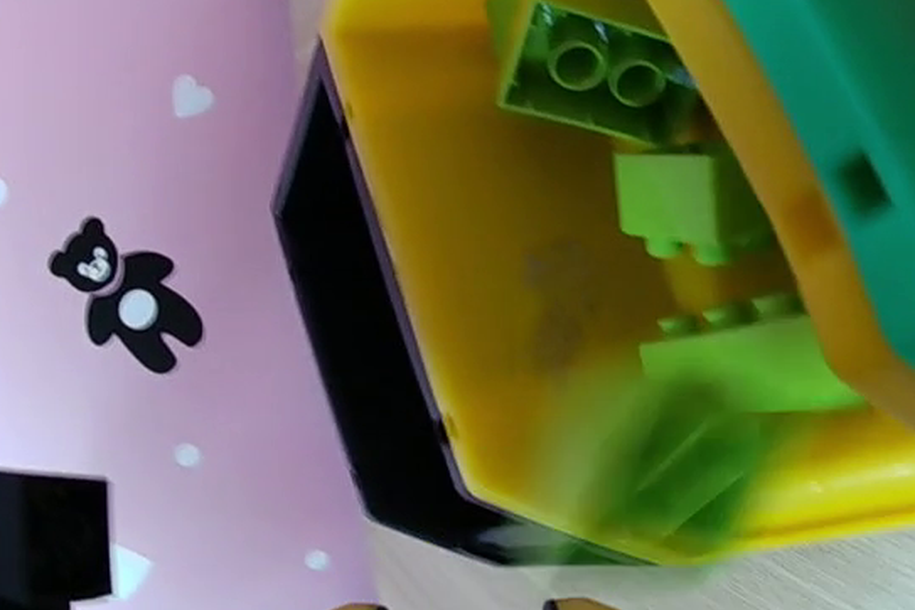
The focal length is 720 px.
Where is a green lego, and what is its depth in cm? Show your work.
Location: (683, 199)
Endpoints: (688, 148), (700, 262)
Apparent span = sqrt((700 - 688)^2 + (262 - 148)^2) = 115 px
Actual span ≈ 2.5 cm
Depth = focal length * actual span / apparent span = 720 * 2.5 / 115 = 15.7 cm
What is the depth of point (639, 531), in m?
0.162
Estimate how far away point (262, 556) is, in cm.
63.0
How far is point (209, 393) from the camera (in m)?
0.582
